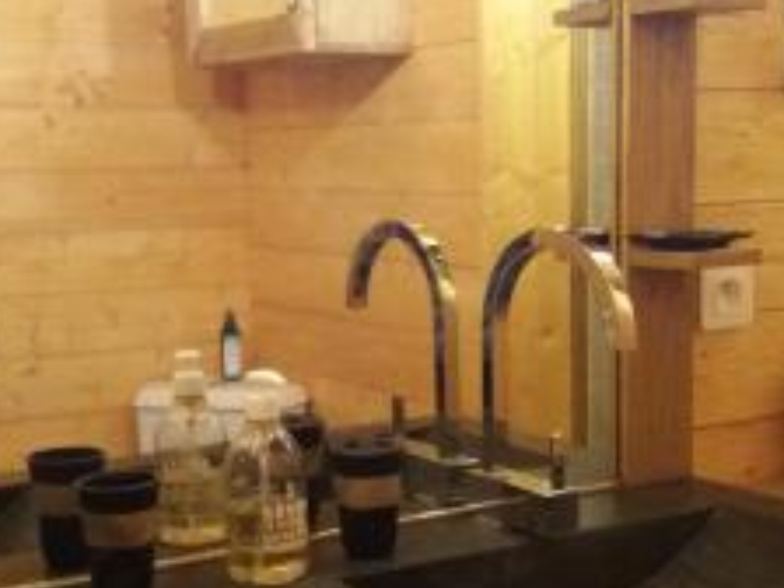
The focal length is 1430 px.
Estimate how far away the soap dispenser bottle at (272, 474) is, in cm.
146.2
